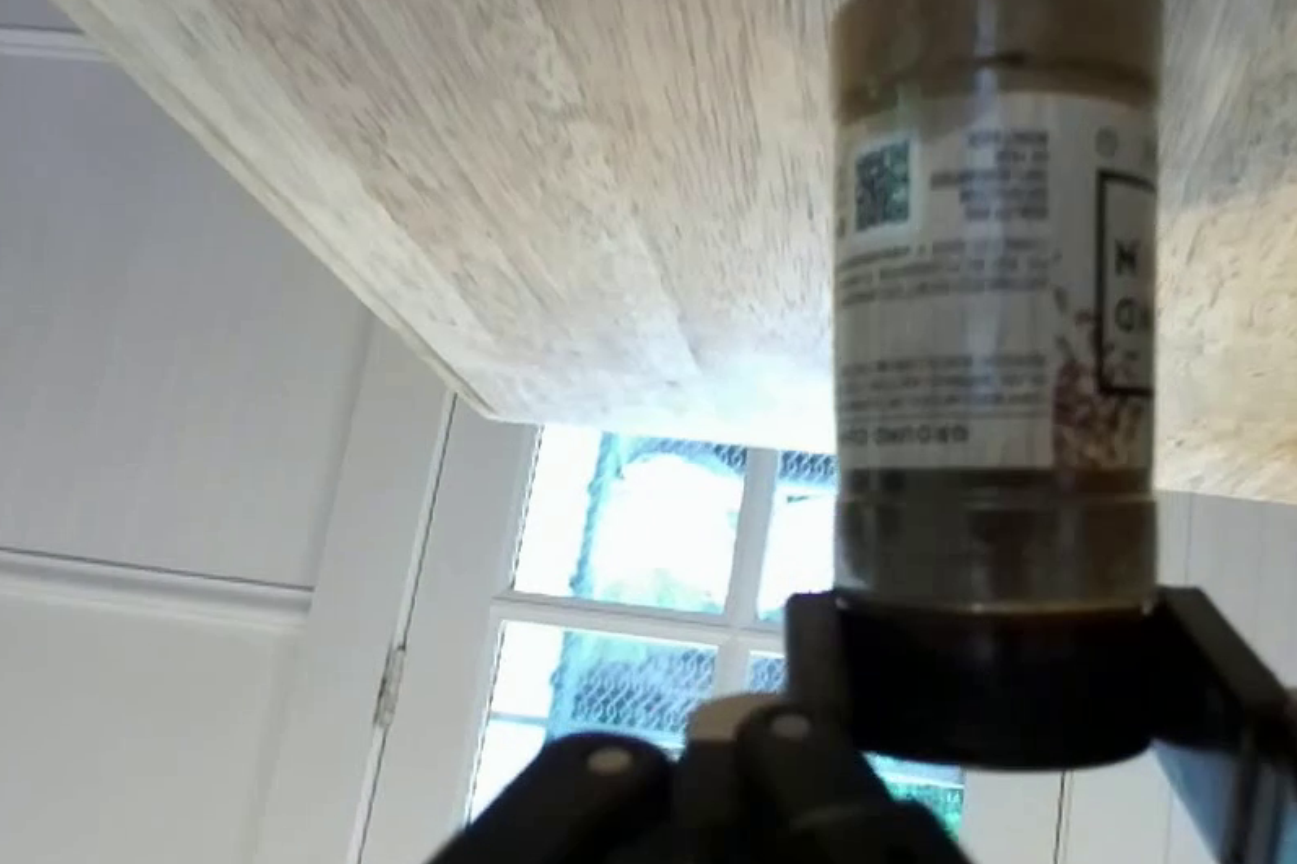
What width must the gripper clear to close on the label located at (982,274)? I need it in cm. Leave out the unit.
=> 4.1
